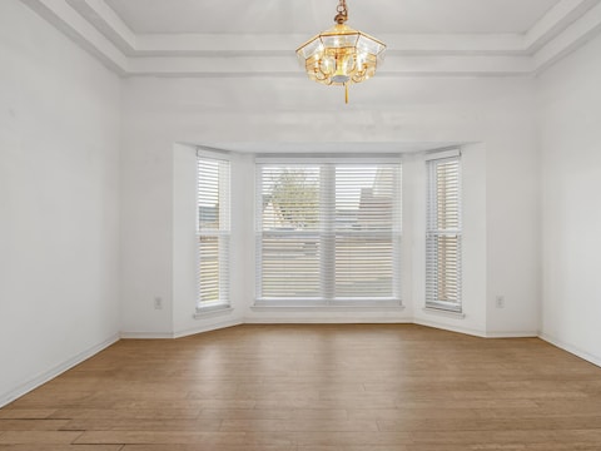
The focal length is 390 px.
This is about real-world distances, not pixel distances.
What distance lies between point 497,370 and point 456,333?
109 cm

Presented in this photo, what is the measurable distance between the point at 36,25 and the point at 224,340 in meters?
3.18

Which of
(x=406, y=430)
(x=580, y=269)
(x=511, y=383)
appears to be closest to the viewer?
(x=406, y=430)

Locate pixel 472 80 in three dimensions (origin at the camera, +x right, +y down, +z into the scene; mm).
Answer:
(1874, -1571, 4195)

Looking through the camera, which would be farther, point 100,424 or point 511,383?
point 511,383

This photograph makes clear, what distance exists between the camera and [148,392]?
2.89 m

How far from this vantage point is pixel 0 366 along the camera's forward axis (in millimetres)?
2710

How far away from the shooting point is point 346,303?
4798mm

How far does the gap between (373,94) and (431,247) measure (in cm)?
190

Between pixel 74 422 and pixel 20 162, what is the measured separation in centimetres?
183

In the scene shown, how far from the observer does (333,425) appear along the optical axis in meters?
2.36

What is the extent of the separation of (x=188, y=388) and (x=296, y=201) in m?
2.58

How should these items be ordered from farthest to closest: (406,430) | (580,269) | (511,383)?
1. (580,269)
2. (511,383)
3. (406,430)

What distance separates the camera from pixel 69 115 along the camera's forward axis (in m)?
3.45

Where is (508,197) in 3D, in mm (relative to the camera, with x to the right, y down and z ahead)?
(2250, -303, 4145)

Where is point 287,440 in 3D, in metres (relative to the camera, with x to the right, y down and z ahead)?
(-0.07, 1.21, 2.21)

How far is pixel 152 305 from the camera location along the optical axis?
4277 millimetres

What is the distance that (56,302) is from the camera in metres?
3.28

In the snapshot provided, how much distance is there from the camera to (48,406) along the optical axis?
270 cm

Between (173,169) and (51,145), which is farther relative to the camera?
(173,169)

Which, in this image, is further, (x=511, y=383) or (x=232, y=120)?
(x=232, y=120)

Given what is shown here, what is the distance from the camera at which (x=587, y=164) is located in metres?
3.41

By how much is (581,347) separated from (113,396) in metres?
3.96
